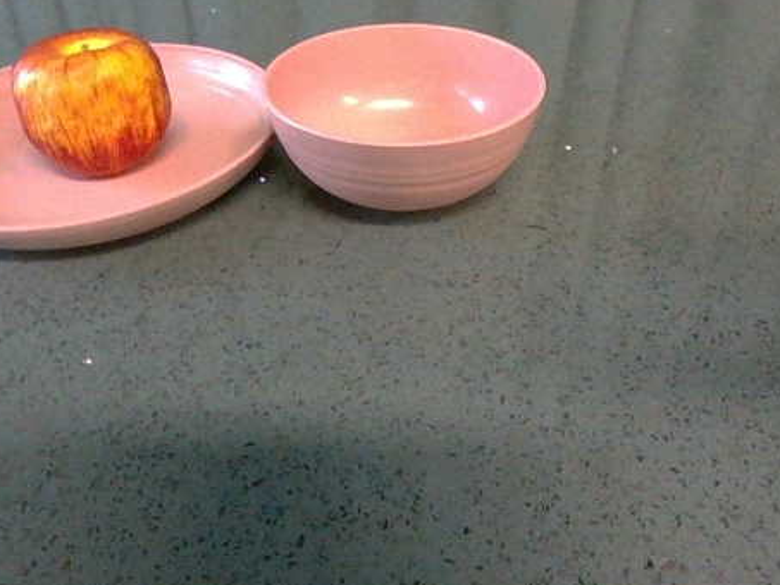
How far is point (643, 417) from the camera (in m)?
0.230
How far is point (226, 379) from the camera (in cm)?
24.4
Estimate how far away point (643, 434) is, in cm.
22.4
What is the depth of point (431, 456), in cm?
21.8
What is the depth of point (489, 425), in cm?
22.7
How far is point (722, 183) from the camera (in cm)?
34.8
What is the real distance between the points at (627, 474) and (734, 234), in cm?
15.1
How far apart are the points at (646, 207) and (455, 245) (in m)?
0.102
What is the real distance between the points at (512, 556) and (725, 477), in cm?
7.5
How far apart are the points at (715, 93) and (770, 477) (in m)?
0.288
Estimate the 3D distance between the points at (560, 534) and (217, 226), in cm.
19.9
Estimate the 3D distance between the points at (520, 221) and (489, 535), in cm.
15.7
